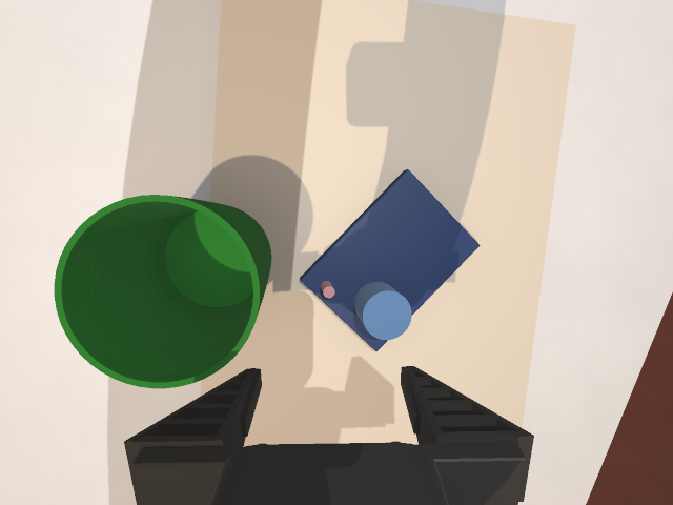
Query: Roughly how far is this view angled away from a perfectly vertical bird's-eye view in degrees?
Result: 9
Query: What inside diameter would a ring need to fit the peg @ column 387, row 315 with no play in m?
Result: 0.03
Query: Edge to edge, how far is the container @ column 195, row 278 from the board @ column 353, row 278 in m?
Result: 0.02
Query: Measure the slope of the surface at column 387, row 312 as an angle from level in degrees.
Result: 0
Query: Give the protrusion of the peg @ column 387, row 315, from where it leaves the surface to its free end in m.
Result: 0.03
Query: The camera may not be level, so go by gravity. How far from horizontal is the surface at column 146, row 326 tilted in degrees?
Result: 89
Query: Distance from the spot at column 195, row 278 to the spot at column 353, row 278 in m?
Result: 0.10
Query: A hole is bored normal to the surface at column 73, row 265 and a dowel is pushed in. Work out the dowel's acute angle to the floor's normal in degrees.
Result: 90
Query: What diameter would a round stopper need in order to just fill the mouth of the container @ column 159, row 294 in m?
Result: 0.07
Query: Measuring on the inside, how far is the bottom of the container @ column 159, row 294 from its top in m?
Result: 0.11
